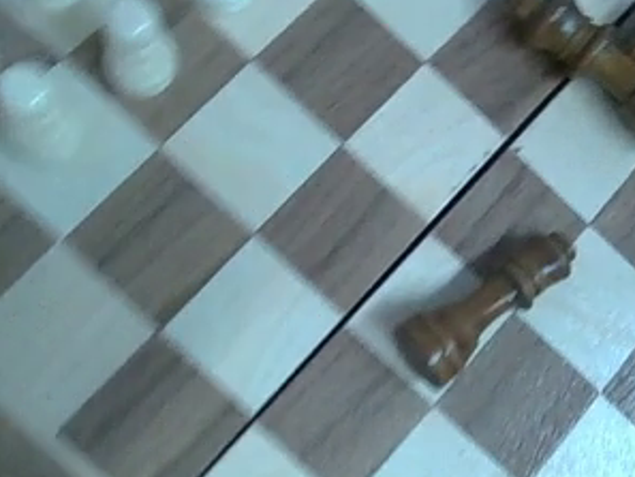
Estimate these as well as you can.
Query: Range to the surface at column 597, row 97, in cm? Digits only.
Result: 21.4
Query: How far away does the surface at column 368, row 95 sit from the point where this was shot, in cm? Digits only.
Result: 20.8
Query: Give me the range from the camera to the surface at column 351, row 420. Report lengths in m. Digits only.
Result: 0.191
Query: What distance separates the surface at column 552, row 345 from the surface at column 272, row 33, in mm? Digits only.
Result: 102
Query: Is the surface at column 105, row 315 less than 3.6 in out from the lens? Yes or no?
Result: No.
